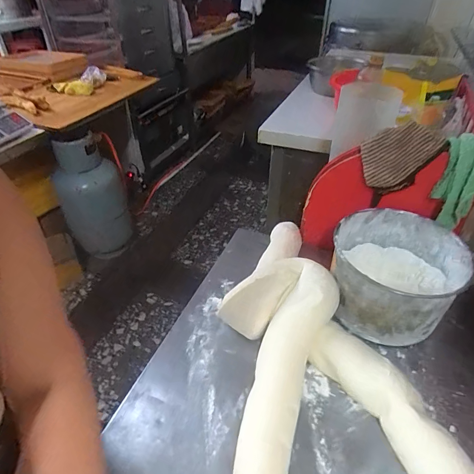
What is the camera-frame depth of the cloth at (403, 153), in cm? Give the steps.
Edge pixels: (365, 184), (443, 134)
True size parallel to the image plane ≈ 15.8 cm
Apparent size = √((443 − 365)² + (184 − 134)²) = 93 px
Focal length ≈ 340 px
Distance = focal length × true size ÷ apparent size = 340 × 15.8 ÷ 93 = 57.8 cm
